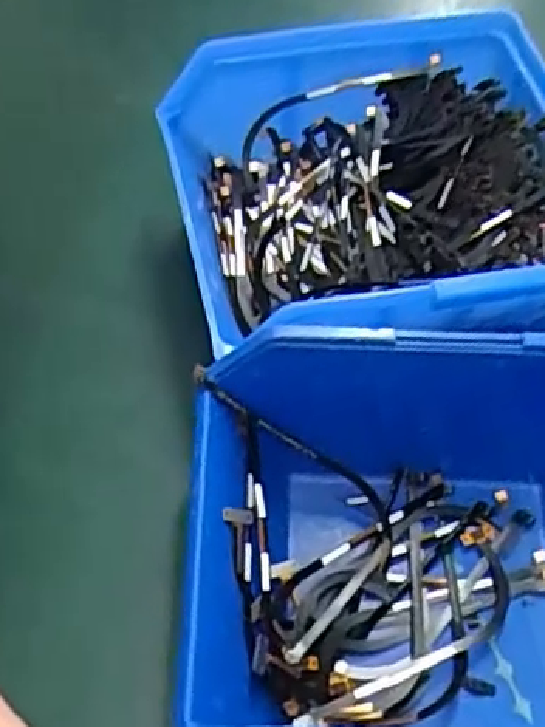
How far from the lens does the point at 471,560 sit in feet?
0.935

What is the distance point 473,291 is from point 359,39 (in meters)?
0.130

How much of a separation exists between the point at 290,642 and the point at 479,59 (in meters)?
0.231

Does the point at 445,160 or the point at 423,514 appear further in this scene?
the point at 445,160

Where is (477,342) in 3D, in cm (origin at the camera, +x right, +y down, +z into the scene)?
(5.8, -0.6, 26.1)

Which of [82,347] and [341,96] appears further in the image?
[341,96]

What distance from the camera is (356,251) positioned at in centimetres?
31.4

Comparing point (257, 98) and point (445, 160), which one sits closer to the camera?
point (445, 160)

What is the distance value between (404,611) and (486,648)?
0.025m

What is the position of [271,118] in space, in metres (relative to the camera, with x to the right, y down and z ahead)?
(-0.001, -0.096, 0.360)

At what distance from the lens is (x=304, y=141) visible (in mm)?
360

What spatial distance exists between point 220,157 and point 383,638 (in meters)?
0.197

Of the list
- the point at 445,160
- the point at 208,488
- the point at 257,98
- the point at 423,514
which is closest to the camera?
the point at 208,488

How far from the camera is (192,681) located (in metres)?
0.219

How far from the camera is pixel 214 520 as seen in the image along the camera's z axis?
0.249 metres

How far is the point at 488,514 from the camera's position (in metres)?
0.293

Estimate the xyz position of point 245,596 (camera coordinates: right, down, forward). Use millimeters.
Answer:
(-8, 65, 251)

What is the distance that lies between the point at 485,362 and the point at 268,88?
15.1 cm

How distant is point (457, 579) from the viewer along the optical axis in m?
0.282

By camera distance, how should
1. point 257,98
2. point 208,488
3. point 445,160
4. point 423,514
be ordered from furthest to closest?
point 257,98, point 445,160, point 423,514, point 208,488

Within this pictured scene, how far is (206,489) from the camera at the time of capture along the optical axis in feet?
0.823

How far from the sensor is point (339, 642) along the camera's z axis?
26.3 cm

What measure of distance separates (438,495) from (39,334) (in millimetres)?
153
